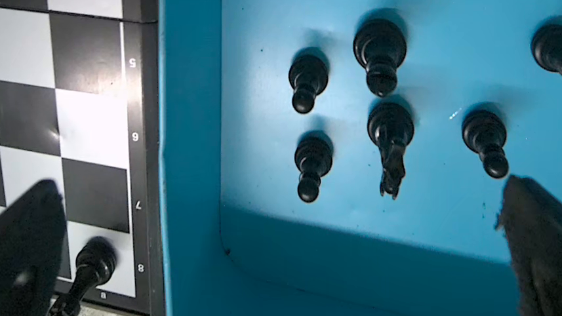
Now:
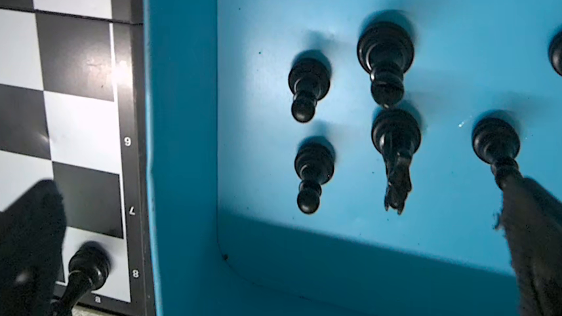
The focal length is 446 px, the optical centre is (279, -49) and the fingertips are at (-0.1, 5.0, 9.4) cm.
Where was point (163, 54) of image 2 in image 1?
[175, 45]
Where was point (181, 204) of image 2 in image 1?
[185, 199]
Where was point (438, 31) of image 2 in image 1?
[429, 28]
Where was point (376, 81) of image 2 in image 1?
[371, 72]
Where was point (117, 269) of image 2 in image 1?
[123, 263]
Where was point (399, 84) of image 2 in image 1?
[393, 75]
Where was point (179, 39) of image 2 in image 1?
[188, 33]
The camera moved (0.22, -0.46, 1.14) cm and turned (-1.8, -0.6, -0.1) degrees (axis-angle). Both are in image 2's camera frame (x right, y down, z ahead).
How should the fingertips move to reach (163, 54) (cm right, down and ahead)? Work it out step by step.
Same point in image 1: (175, 45)
Lens distortion: small
Corrected for the turn = (175, 45) rotated by (1.8, 0.6, 0.1) degrees = (180, 30)
Disparity in y = 30 − 54 = -24 px
Pixels from centre = 30 − (-49) = 79 px
Depth = (focal length × move down − pixels from centre × move ahead) / disparity = (446 × (-0.46) − 79 × 1.14) / (-24) = (-205.16 − 90.06) / (-24) = -295.22 / (-24) = 12.3 cm
Right of the camera = (x − centre x) × depth / focal length = (163 − 279) × 12.3 / 446 = -3.2 cm
Down from the camera = (y − centre y) × depth / focal length = (54 − (-49)) × 12.3 / 446 = 2.8 cm
Offset = (right, down, depth) − fingertips = (-3.2, 2.8, 12.3) − (-0.1, 5.0, 9.4) = (-3.1, -2.2, 2.9) cm
Between the fingers? no
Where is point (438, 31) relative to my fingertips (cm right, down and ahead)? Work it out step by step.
Same point in image 1: (429, 28)
Lens distortion: small
Corrected for the turn = (429, 28) rotated by (1.8, 0.6, 0.1) degrees = (433, 14)
Disparity in y = 14 − 31 = -17 px
Pixels from centre = 14 − (-49) = 63 px
Depth = (focal length × move down − pixels from centre × move ahead) / disparity = (446 × (-0.46) − 63 × 1.14) / (-17) = (-205.16 − 71.82) / (-17) = -276.98 / (-17) = 16.3 cm
Right of the camera = (x − centre x) × depth / focal length = (438 − 279) × 16.3 / 446 = 5.8 cm
Down from the camera = (y − centre y) × depth / focal length = (31 − (-49)) × 16.3 / 446 = 2.9 cm
Offset = (right, down, depth) − fingertips = (5.8, 2.9, 16.3) − (-0.1, 5.0, 9.4) = (5.9, -2.1, 6.9) cm
Between the fingers? no
